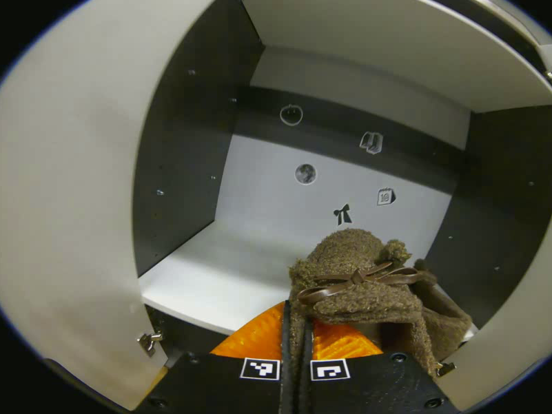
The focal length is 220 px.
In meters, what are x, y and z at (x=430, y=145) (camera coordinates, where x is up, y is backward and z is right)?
(0.138, -0.331, 0.293)

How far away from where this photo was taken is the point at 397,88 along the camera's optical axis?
1.005ft

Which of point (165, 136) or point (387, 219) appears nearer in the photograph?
point (165, 136)

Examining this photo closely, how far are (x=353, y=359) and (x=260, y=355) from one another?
0.041 m

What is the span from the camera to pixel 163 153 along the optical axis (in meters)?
0.206

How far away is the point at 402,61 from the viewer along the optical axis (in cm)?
24.8

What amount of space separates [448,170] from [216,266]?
472 millimetres

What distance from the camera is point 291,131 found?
0.375 metres

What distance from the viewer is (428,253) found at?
39.6 cm

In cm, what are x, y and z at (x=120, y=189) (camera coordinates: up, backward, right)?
(1.6, -14.7, -12.8)

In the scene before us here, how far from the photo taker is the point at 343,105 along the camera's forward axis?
34.0 centimetres

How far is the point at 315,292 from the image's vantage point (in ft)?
0.370

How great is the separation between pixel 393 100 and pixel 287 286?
0.403 meters

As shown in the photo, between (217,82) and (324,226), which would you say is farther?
(324,226)

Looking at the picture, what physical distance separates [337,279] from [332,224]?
1.007 feet

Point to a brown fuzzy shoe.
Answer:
[357,278]

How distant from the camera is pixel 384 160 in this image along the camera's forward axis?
362mm

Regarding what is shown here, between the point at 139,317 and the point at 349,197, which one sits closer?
the point at 139,317
